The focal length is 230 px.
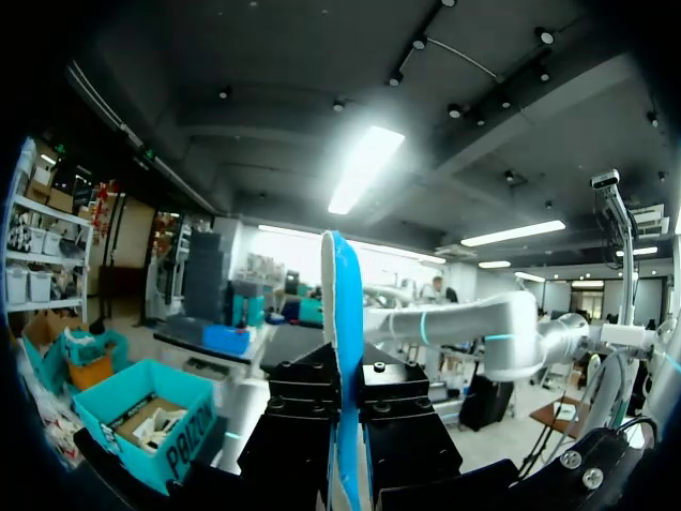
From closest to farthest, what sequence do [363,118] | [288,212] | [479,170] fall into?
[363,118], [479,170], [288,212]

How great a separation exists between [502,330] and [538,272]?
6.85 metres

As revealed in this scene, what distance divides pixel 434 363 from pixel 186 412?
220.8cm

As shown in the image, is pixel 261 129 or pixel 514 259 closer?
pixel 261 129

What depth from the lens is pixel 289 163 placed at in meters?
3.29

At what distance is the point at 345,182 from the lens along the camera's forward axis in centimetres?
253.0

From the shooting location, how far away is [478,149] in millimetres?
1714

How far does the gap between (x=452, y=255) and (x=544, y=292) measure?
3.13m

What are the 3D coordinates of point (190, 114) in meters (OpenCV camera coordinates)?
(-1.982, -1.856, 2.026)

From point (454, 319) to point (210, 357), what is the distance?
138.6 centimetres

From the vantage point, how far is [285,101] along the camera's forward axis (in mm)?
2068

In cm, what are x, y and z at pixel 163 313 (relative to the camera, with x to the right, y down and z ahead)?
(-291.8, 90.1, 277.4)

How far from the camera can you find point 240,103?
2.11 m

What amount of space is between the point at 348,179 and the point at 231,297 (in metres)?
1.72

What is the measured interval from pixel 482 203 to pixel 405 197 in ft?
4.42

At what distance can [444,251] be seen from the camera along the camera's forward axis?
4982 mm

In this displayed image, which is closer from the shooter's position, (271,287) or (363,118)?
(363,118)

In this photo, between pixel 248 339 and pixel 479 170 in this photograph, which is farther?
pixel 479 170

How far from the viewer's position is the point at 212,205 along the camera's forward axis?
4.30 meters

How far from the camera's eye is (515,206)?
2.65 meters

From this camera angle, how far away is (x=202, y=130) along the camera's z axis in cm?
216.7

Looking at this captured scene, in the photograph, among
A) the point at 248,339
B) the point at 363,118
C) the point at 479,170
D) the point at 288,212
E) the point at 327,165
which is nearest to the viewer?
the point at 248,339

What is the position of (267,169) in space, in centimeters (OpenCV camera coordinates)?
(-126.3, -147.0, 354.7)
